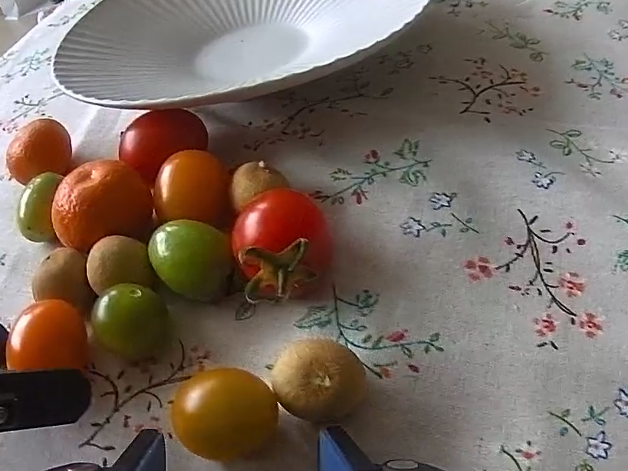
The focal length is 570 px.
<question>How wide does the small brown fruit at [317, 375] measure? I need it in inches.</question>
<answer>around 1.1 inches</answer>
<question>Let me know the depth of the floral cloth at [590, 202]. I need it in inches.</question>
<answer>around 7.4 inches</answer>
